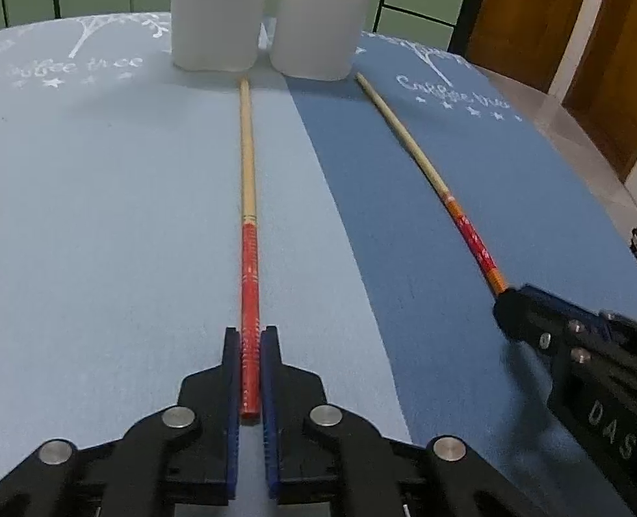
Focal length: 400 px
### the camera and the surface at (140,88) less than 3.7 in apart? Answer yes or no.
no

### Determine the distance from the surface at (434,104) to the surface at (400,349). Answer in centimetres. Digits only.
23.4

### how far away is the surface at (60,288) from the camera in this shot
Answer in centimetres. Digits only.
12.7

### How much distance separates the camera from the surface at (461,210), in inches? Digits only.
8.4

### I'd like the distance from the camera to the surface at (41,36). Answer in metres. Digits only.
0.272

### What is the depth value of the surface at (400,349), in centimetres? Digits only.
14.6

